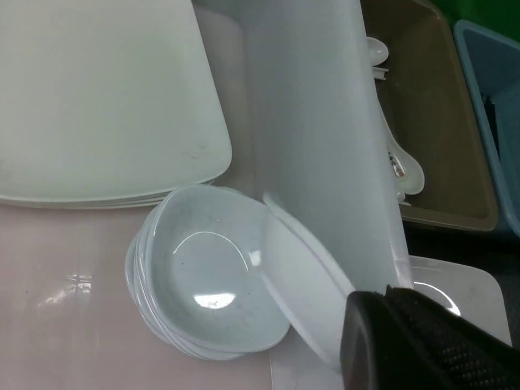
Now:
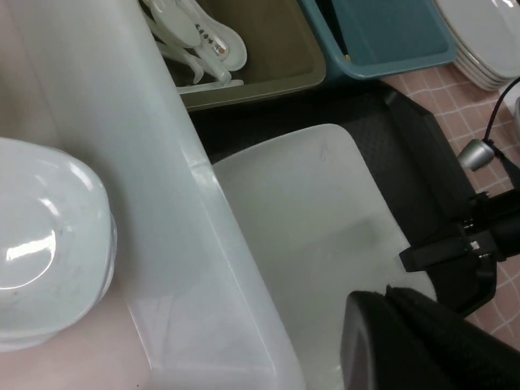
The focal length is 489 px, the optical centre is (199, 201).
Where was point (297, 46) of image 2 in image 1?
[474, 193]
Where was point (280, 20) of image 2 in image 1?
[463, 165]
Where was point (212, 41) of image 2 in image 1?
[395, 164]
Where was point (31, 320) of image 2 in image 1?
[221, 339]
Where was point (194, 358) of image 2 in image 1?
out of view
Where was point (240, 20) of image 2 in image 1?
[422, 154]
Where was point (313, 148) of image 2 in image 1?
[459, 287]
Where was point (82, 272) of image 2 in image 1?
[263, 316]
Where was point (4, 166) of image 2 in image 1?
[232, 209]
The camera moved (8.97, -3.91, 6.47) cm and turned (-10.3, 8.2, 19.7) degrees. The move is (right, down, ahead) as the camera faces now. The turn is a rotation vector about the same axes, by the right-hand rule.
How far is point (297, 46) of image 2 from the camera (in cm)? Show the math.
Match in image 1: (474, 193)
Lens distortion: small
Without the rotation = (474, 193) rotated by (10.3, -8.2, -19.7) degrees = (364, 30)
Parallax in x = 364 − 297 = 67 px
Pixels from centre = 364 − 199 = 165 px
Depth = (focal length × move right − pixels from centre × move ahead) ÷ parallax = (489 × 8.97 − 165 × 6.47) ÷ 67 = (4386.33 − 1067.55) ÷ 67 = 3318.78 ÷ 67 = 49.5 cm
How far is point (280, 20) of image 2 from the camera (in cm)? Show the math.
Match in image 1: (463, 165)
Lens distortion: small
Without the rotation = (463, 165) rotated by (10.3, -8.2, -19.7) degrees = (348, 6)
Parallax in x = 348 − 280 = 68 px
Pixels from centre = 348 − 199 = 149 px
Depth = (focal length × move right − pixels from centre × move ahead) ÷ parallax = (489 × 8.97 − 149 × 6.47) ÷ 68 = (4386.33 − 964.03) ÷ 68 = 3422.3 ÷ 68 = 50.3 cm
